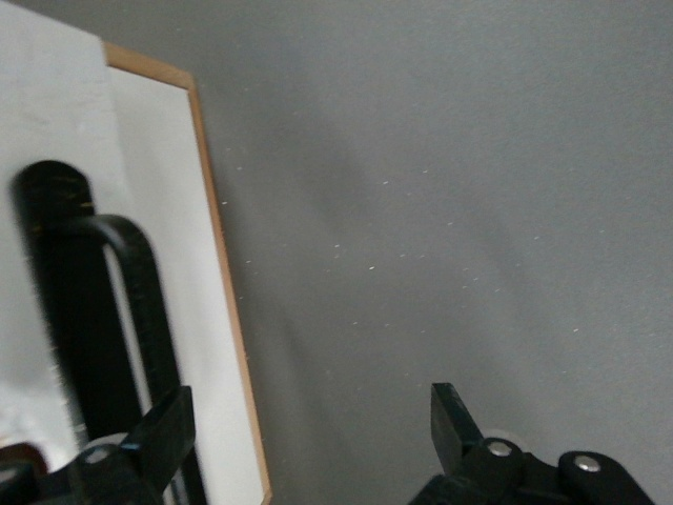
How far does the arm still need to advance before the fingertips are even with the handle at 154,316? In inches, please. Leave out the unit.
0.4
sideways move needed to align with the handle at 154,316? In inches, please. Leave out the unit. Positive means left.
+2.7
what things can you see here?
a black handle, a white panel with a wood-coloured edge, a speckled grey surface and black gripper fingers with silver screws.
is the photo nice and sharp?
not really, it's a bit soft and grainy, and the left side looks blurry.
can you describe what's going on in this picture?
the camera is looking at a plain grey surface dotted with small pale specks, with black gripper parts poking in along the bottom. on the left there's a white panel with a wood-coloured edge and a black handle on it.
